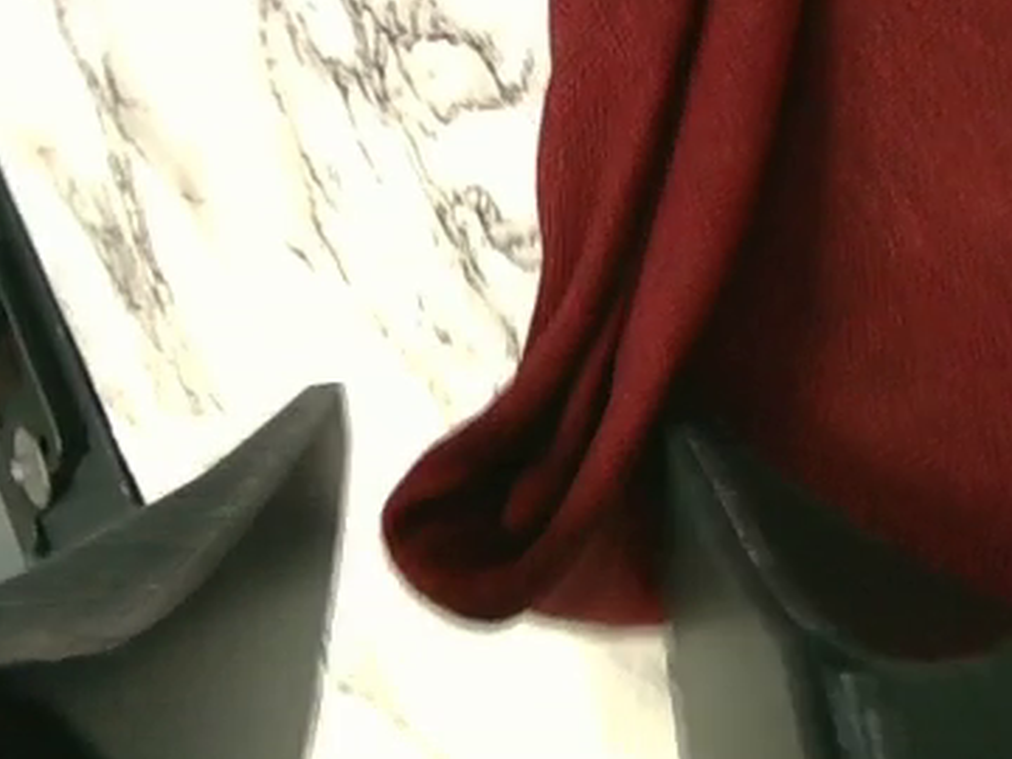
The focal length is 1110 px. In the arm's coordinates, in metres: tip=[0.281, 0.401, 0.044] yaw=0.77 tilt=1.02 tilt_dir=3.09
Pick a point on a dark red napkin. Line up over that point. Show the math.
Dark red napkin: pixel (988, 133)
Where the gripper would land: (496, 410)
Error right in the picture ≈ 0.055 m
Error up in the picture ≈ 0.039 m
Picture right, in the arm's axes = (cos(yaw), sin(yaw)) = (cos(0.77), sin(0.77)) = (0.718, 0.696)
Picture up, in the arm's axes = (-sin(yaw), cos(yaw)) = (-0.696, 0.718)
Move = error right · picture right + error up · picture up = 0.055 · (0.718, 0.696) + 0.039 · (-0.696, 0.718) = (0.012, 0.066) m
Goal = tip + move = (0.281, 0.401) + (0.012, 0.066) = (0.293, 0.467) m
Length of the move = √(0.012² + 0.066²) = 0.067 m
Lined up already (within 0.02 m)? 0.067 ≥ 0.02, so no
